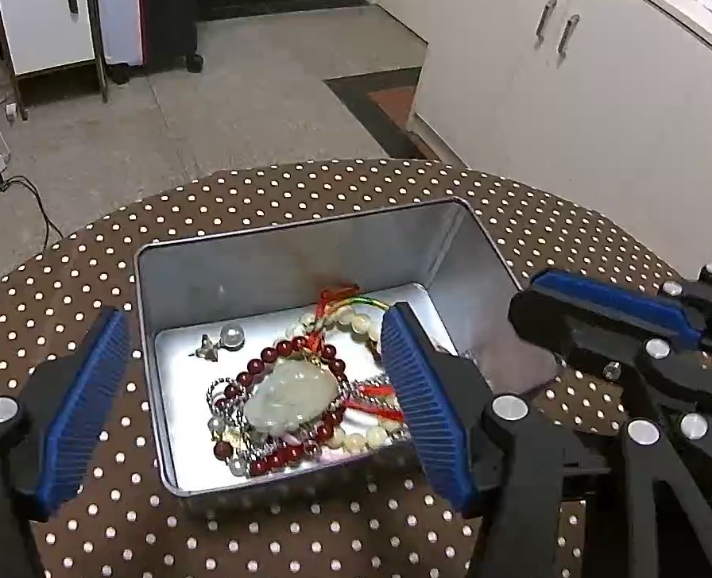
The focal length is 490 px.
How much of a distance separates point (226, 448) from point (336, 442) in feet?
0.15

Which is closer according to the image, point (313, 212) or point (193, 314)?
point (193, 314)

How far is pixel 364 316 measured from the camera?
23.0cm

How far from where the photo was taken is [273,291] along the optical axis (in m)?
0.22

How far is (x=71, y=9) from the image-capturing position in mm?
1018

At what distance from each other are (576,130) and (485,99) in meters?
0.29

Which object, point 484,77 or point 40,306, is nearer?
point 40,306

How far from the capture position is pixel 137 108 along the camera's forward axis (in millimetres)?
1333

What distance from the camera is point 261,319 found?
0.763 feet

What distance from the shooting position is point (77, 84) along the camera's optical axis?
1347 millimetres

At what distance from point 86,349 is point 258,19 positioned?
6.870 ft

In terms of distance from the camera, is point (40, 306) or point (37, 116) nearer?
point (40, 306)

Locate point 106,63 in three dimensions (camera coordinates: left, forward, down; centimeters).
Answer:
(77.8, 128.5, -70.2)

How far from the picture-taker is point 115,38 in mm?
1238

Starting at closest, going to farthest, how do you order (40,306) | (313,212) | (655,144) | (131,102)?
(40,306) < (313,212) < (655,144) < (131,102)

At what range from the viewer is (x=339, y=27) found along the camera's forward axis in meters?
1.89

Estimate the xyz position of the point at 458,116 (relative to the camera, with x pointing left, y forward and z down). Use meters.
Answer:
(-0.297, 1.283, -0.460)

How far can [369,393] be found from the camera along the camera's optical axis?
21.9 cm

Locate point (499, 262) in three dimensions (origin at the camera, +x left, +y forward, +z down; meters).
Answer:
(-0.060, 0.198, -0.009)

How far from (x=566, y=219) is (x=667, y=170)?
69.1cm

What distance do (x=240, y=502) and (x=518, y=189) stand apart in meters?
0.27

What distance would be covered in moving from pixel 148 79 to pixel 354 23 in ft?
3.28

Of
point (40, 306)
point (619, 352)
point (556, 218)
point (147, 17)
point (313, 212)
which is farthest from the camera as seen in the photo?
point (147, 17)
